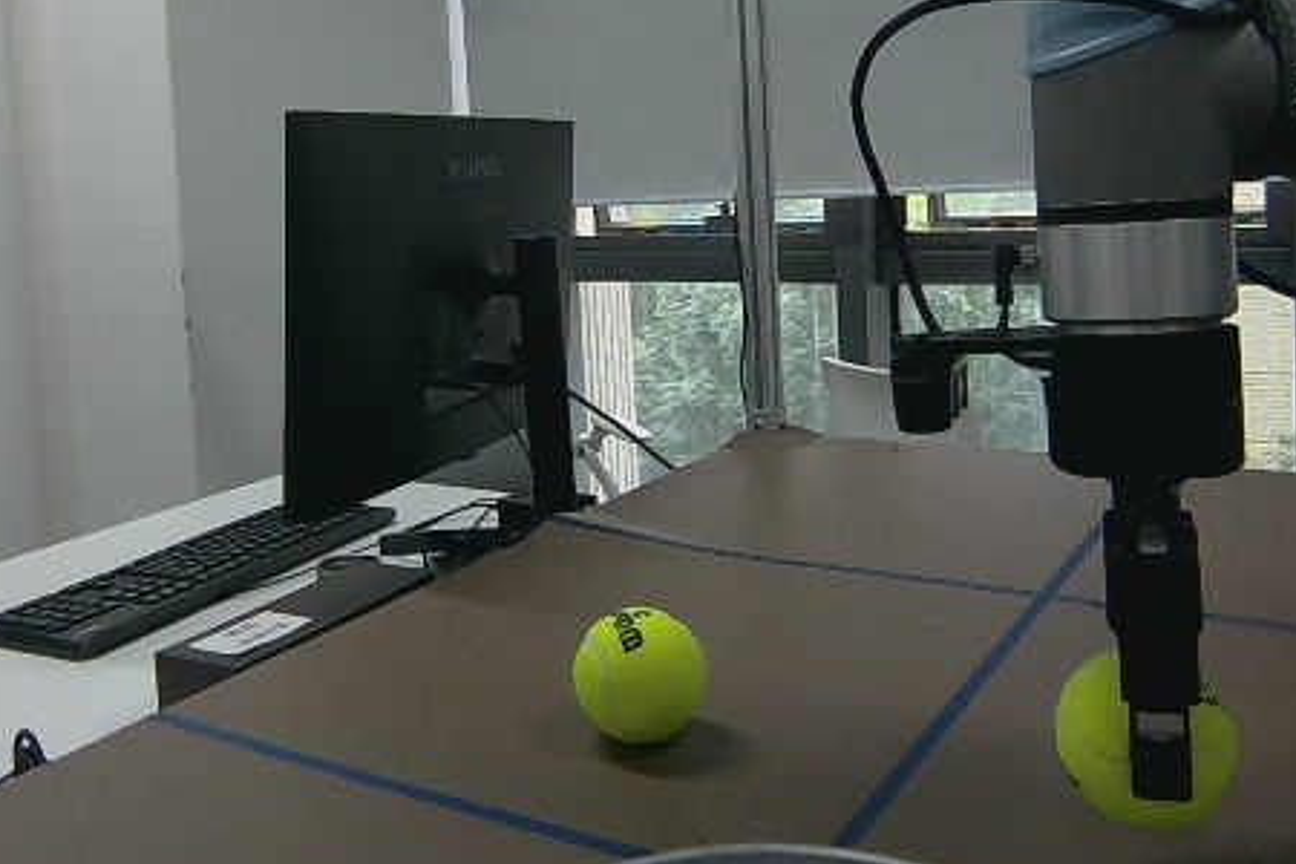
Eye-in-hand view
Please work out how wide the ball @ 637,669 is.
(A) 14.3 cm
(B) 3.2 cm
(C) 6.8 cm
C
